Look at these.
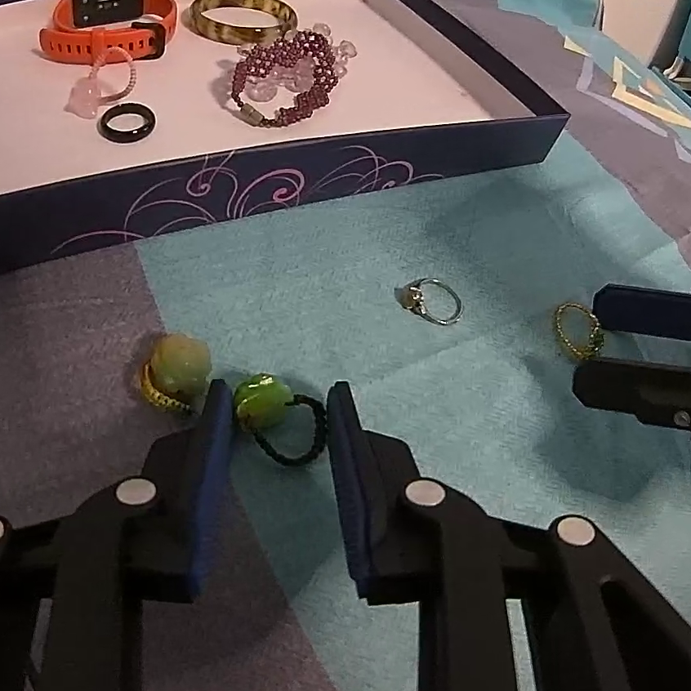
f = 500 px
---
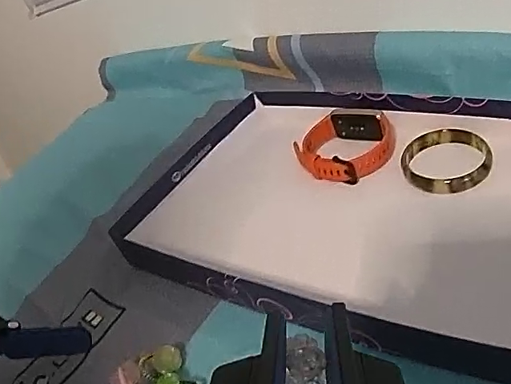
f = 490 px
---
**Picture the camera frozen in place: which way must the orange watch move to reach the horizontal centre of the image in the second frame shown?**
Left

